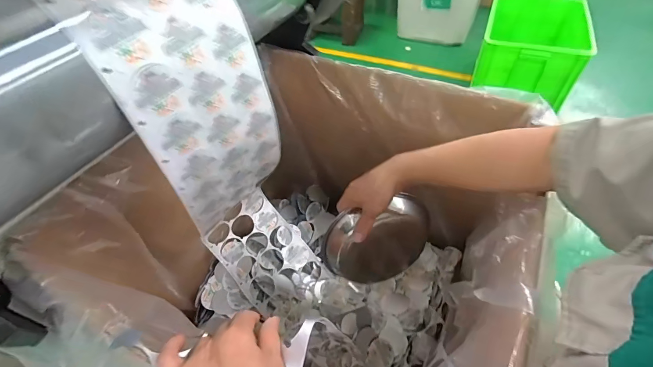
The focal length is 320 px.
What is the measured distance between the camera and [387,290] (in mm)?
777

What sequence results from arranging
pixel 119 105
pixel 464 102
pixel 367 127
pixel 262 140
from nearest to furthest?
1. pixel 119 105
2. pixel 262 140
3. pixel 464 102
4. pixel 367 127

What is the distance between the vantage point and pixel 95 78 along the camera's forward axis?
275mm

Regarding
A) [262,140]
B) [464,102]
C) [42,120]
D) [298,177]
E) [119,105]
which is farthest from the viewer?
[298,177]

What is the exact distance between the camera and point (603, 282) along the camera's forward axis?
0.773 feet

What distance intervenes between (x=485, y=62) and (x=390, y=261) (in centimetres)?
132.9

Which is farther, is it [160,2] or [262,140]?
[262,140]

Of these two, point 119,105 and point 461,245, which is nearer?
point 119,105

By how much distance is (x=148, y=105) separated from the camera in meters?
0.320

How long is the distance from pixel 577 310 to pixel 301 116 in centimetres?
61.6

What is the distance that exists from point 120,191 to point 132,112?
21.3cm

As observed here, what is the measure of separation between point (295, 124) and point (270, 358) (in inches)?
22.31

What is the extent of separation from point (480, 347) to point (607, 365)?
18.7cm

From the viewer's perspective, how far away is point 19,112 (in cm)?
24.3

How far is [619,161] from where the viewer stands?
0.254 m

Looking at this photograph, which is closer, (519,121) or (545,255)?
(545,255)

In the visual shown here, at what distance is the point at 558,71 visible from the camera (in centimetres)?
145.0

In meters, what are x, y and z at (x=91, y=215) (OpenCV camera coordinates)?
(-0.329, 0.044, 0.450)

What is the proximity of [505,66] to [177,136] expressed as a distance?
5.270ft

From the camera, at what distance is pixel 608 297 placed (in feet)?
0.745

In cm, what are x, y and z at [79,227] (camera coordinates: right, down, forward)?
(-33.5, 5.9, 43.7)

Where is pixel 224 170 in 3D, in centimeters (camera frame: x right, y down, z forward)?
(-14.6, -1.8, 46.2)

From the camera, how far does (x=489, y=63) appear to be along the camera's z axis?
4.972ft
